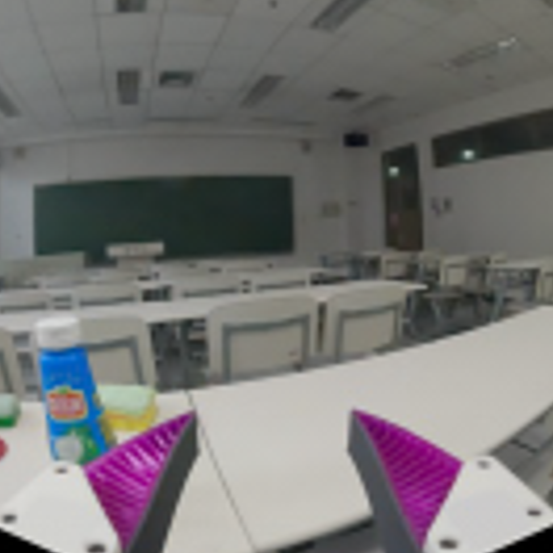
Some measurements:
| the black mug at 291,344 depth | black mug not found |
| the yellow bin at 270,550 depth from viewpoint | not in this picture |
| viewer distance to the green chalkboard at 161,215 | 19.3 ft |
